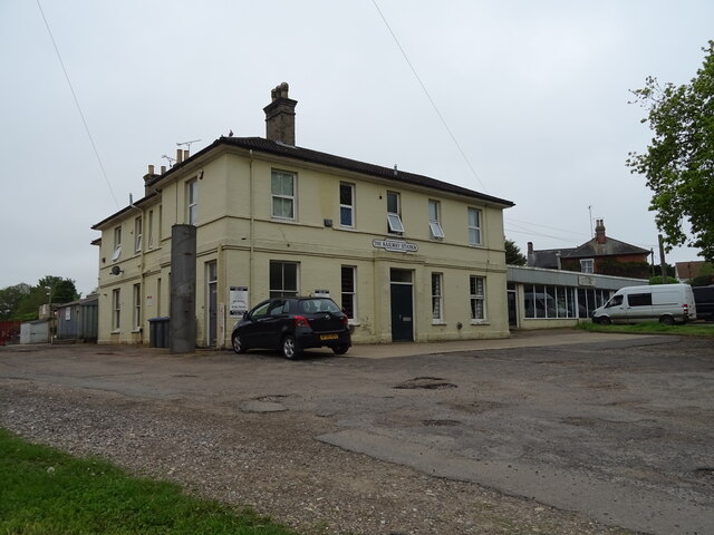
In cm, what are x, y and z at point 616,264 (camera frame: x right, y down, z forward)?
(2478, -27, 5378)

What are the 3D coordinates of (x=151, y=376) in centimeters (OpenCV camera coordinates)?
(-409, 216, 1120)

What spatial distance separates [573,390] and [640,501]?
5230mm

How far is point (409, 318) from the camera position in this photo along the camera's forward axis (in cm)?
2238

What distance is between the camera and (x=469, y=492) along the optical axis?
4.35m

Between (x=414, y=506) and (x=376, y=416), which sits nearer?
(x=414, y=506)

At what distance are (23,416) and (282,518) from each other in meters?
4.85

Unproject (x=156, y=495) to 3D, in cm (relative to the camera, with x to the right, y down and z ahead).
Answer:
(-141, 160, 395)

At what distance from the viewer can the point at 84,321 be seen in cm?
3139

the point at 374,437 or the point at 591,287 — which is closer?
the point at 374,437

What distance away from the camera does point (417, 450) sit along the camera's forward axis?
550 cm

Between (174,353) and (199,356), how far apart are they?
146cm

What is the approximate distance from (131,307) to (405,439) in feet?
75.3

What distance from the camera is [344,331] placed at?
14.7m

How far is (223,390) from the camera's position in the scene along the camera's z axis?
30.3 ft

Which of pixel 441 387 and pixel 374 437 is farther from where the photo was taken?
pixel 441 387

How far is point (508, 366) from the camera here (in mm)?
12336

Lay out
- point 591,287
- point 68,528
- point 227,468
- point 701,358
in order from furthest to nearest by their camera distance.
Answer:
point 591,287 > point 701,358 > point 227,468 > point 68,528

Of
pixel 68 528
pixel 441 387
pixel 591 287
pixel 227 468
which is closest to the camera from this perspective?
pixel 68 528

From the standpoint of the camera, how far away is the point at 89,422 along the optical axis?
6484 millimetres

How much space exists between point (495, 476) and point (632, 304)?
31.2 m

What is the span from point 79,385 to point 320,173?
12.3 meters

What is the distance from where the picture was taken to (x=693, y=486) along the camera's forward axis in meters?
4.50
